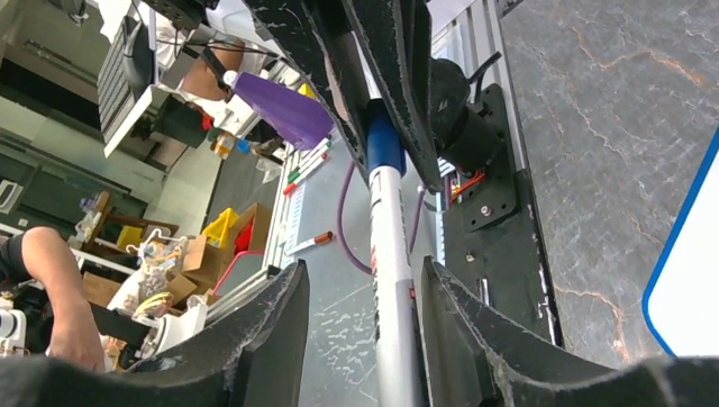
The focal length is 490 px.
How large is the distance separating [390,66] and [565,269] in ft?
1.09

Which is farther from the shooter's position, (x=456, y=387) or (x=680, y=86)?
(x=680, y=86)

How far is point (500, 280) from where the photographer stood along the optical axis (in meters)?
0.47

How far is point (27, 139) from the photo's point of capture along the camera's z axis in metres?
4.79

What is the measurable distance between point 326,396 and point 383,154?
52.7 centimetres

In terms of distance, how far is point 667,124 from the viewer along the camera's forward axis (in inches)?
15.91

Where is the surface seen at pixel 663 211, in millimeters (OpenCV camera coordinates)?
(240, 7, 375)

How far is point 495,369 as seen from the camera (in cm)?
6.7

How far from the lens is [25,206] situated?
15.782 ft

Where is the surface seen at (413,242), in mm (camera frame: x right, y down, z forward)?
(69, 49, 607)

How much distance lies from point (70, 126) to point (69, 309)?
4.90 metres

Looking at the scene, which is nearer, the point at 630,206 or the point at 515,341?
the point at 515,341

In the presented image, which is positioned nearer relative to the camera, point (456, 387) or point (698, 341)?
point (456, 387)

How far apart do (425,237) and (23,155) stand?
17.700 ft

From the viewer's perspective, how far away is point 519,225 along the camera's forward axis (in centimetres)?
48.4

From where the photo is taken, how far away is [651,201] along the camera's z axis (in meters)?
0.39

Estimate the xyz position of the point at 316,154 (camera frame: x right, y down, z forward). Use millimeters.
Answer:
(-84, -96, 968)

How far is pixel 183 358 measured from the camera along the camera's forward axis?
0.247 feet

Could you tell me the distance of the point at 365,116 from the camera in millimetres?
176

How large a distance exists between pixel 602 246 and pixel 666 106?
0.443 feet

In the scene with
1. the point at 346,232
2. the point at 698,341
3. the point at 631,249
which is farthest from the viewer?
the point at 346,232

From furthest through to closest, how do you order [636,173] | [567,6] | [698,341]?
[567,6] → [636,173] → [698,341]

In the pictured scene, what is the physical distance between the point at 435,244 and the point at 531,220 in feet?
0.43
